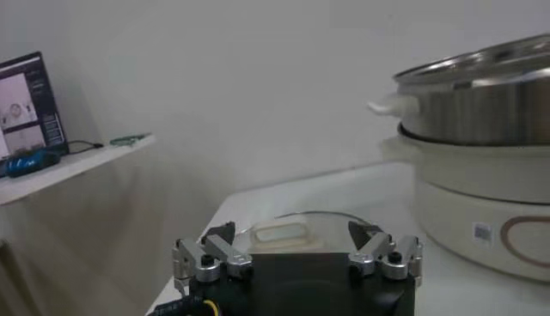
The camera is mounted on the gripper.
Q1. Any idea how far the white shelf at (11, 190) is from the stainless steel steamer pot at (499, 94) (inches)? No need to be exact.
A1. 22 inches

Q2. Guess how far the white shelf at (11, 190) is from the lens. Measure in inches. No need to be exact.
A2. 15 inches

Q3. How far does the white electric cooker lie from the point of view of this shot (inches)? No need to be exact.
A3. 10 inches

